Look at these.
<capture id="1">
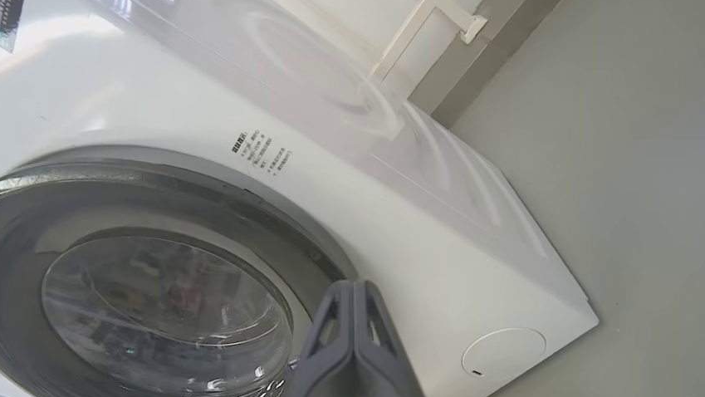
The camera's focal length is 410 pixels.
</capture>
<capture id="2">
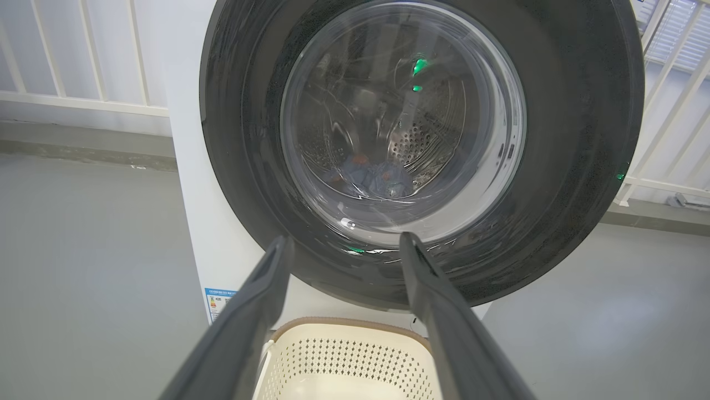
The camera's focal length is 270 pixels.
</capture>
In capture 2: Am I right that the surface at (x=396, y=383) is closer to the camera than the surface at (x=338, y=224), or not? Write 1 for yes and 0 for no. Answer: 0
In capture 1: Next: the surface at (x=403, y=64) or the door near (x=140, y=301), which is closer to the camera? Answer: The door near (x=140, y=301).
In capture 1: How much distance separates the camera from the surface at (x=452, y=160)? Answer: About 55.7 centimeters.
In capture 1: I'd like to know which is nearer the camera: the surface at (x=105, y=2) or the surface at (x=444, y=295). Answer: The surface at (x=105, y=2).
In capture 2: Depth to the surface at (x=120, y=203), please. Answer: About 82.8 centimeters.
